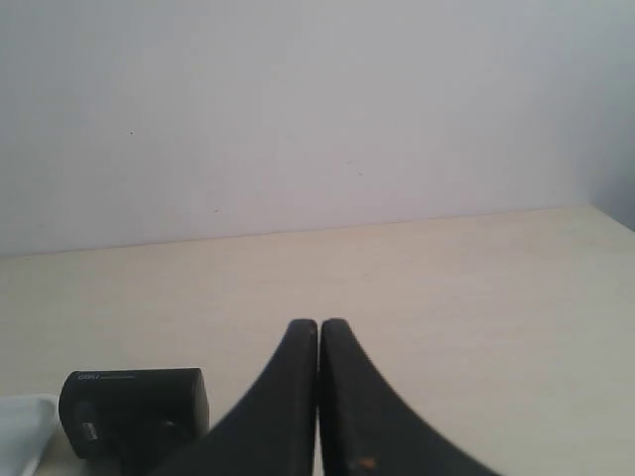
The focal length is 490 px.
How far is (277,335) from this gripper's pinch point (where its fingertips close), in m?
0.386

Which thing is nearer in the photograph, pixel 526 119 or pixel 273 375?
pixel 273 375

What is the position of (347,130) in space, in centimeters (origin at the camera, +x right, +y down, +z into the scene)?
(4.2, -11.6, 64.4)

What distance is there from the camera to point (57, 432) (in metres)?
0.394

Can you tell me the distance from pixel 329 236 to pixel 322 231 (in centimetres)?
2.2

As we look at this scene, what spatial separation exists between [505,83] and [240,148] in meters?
0.350

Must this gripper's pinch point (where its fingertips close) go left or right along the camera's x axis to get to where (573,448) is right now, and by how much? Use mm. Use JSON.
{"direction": "right", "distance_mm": 182}

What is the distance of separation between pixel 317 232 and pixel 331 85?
0.211 meters

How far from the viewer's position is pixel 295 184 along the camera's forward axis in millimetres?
678

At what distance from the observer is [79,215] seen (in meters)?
0.682

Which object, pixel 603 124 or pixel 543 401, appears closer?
pixel 543 401

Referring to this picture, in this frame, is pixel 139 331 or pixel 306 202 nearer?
pixel 139 331

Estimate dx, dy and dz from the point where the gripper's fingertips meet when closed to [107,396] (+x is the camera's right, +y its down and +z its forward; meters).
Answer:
(-0.144, 0.088, 0.217)

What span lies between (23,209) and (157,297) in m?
0.254

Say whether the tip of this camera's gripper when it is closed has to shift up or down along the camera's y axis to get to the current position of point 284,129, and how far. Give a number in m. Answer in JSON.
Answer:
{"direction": "up", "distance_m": 0.150}

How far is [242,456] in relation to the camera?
0.064m

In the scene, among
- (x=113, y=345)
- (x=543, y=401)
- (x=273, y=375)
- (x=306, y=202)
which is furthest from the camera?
(x=306, y=202)

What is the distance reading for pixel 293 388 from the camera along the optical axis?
0.276 feet

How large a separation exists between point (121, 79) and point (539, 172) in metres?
0.566

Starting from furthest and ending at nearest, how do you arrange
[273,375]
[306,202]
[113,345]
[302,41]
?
[306,202]
[302,41]
[113,345]
[273,375]

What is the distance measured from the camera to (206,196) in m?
0.680

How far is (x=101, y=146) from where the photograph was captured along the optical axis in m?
0.639

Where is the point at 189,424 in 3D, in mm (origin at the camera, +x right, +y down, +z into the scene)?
(-87, 142, 338)

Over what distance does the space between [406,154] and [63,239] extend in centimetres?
49.5

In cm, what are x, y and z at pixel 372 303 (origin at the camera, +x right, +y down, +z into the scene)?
(6.1, 9.3, 53.3)

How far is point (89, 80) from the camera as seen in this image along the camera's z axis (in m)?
0.601

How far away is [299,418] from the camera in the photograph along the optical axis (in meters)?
0.075
